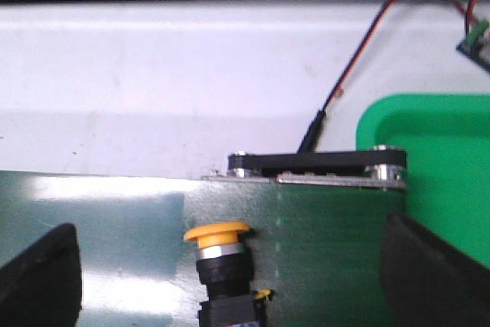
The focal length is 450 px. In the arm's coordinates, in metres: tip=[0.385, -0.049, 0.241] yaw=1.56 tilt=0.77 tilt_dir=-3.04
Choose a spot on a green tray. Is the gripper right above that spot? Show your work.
Green tray: at (460, 169)
Where the gripper would land: (268, 293)
Gap right in the image ≈ 0.142 m
Gap up in the image ≈ 0.088 m
Image right, in the arm's axes = (cos(yaw), sin(yaw)) = (cos(1.56), sin(1.56)) = (0.011, 1.000)
Image up, in the arm's axes = (-sin(yaw), cos(yaw)) = (-1.000, 0.011)
Move = gap right · image right + gap up · image up = 0.142 · (0.011, 1.000) + 0.088 · (-1.000, 0.011) = (-0.086, 0.143) m
Goal = tip + move = (0.385, -0.049) + (-0.086, 0.143) = (0.299, 0.094) m
Distance to move = √((-0.086)² + 0.143²) = 0.167 m
Lined up (within 0.02 m)? 0.167 ≥ 0.02, so no
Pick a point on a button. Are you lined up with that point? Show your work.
Button: at (222, 283)
Where the gripper would land: (268, 293)
Gap right in the image ≈ -0.025 m
Gap up in the image ≈ 0.005 m
Image right, in the arm's axes = (cos(yaw), sin(yaw)) = (cos(1.56), sin(1.56)) = (0.011, 1.000)
Image up, in the arm's axes = (-sin(yaw), cos(yaw)) = (-1.000, 0.011)
Move = gap right · image right + gap up · image up = -0.025 · (0.011, 1.000) + 0.005 · (-1.000, 0.011) = (-0.005, -0.025) m
Goal = tip + move = (0.385, -0.049) + (-0.005, -0.025) = (0.380, -0.074) m
Distance to move = √((-0.005)² + (-0.025)²) = 0.025 m
Lined up (within 0.02 m)? 0.025 ≥ 0.02, so no
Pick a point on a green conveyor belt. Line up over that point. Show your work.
Green conveyor belt: at (120, 288)
Where the gripper would land: (268, 293)
Gap right in the image ≈ -0.090 m
Gap up in the image ≈ 0.005 m
Image right, in the arm's axes = (cos(yaw), sin(yaw)) = (cos(1.56), sin(1.56)) = (0.011, 1.000)
Image up, in the arm's axes = (-sin(yaw), cos(yaw)) = (-1.000, 0.011)
Move = gap right · image right + gap up · image up = -0.090 · (0.011, 1.000) + 0.005 · (-1.000, 0.011) = (-0.006, -0.090) m
Goal = tip + move = (0.385, -0.049) + (-0.006, -0.090) = (0.379, -0.139) m
Distance to move = √((-0.006)² + (-0.090)²) = 0.090 m
Lined up before moving (within 0.02 m)? 0.090 ≥ 0.02, so no
